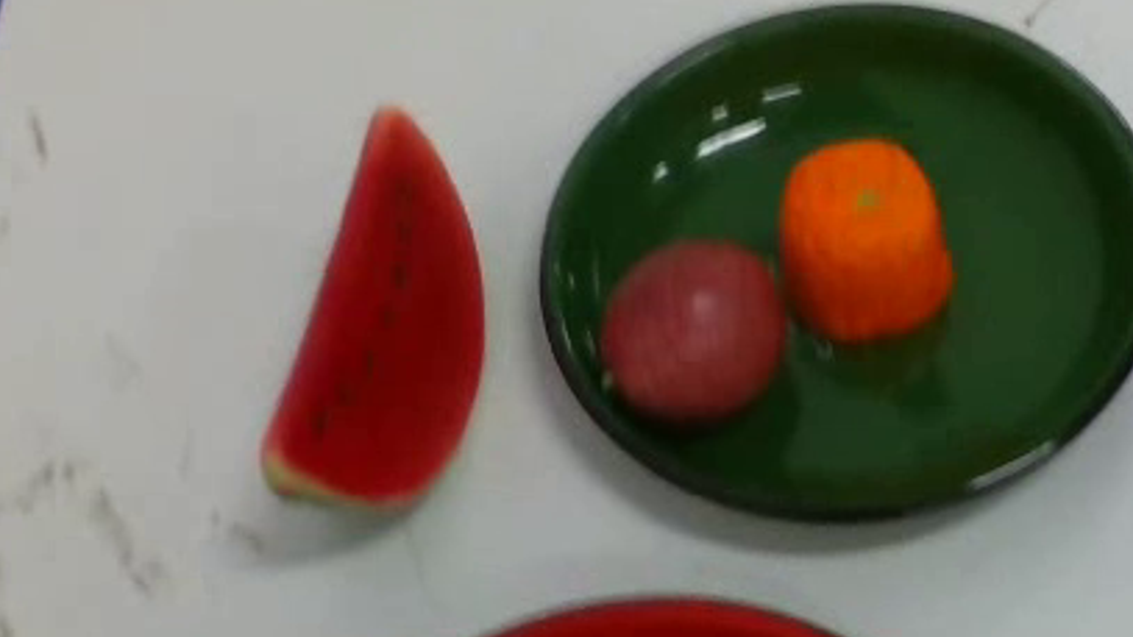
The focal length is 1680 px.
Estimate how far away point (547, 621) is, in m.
0.544
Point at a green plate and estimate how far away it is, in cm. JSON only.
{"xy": [931, 415], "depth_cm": 59.9}
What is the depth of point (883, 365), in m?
0.611
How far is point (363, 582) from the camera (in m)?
0.601
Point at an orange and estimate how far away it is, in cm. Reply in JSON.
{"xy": [864, 246], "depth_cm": 58.0}
